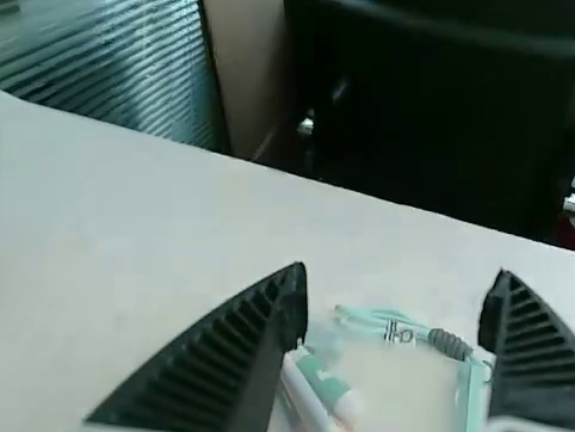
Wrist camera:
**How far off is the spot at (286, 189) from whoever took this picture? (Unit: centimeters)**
64.4 cm.

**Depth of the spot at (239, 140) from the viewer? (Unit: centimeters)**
Its depth is about 140.4 cm.

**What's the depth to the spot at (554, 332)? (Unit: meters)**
0.104 m.

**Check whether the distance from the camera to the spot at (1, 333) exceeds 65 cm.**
no

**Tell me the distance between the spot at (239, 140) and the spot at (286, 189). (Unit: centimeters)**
That's roughly 78.7 cm.

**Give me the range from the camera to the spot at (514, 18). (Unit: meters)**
It's 0.770 m away.

